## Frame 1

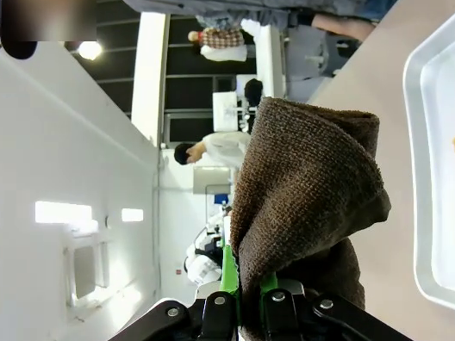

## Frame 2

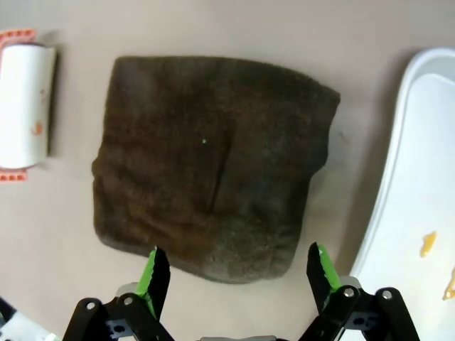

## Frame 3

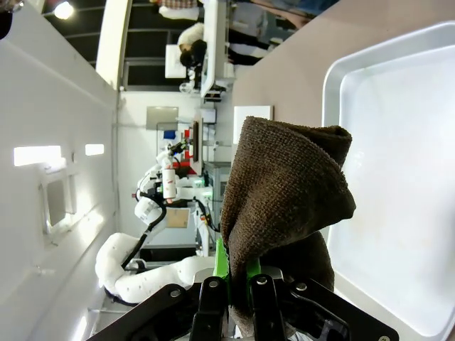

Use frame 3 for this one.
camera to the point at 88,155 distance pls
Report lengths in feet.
12.8 ft

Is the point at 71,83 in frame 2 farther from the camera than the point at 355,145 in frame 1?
Yes

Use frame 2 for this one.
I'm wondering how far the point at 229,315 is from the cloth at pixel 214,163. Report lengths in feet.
0.5 ft

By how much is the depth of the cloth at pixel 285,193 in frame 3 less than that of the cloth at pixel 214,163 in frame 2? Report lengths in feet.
0.2 ft

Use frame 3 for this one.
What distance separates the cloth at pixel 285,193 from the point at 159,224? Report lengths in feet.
3.9 ft

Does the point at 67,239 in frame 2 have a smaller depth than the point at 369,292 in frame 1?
Yes

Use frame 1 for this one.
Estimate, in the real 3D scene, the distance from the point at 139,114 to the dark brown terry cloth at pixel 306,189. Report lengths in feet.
19.8 ft

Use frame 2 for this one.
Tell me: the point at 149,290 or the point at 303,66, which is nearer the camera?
The point at 149,290

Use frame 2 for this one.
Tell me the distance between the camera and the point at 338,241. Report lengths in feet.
0.6 ft

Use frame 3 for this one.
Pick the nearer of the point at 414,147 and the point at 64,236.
The point at 414,147

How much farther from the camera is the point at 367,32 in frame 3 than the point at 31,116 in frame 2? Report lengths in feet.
0.4 ft

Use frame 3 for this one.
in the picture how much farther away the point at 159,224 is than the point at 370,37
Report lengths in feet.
3.1 ft

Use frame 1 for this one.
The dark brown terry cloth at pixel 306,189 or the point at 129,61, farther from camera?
The point at 129,61

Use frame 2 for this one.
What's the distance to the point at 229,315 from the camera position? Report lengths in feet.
0.7 ft

